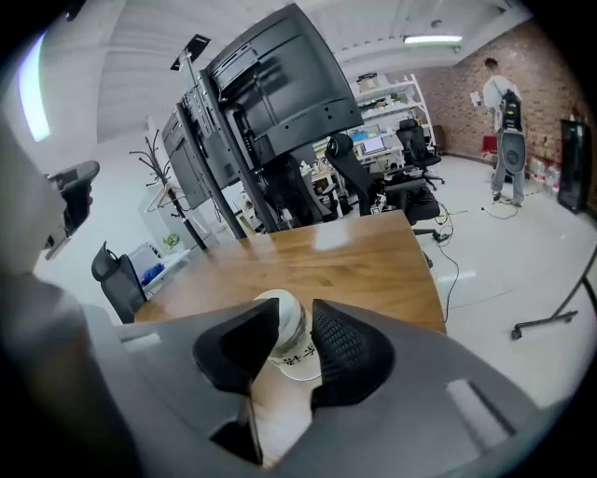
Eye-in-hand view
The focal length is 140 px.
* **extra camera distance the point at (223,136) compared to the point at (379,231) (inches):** 5.4
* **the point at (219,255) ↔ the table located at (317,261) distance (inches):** 17.7
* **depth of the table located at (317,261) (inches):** 10.2
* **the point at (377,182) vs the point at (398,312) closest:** point at (398,312)
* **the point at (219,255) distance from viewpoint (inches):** 20.8
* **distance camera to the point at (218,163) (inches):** 21.9
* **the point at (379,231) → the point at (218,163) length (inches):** 26.8
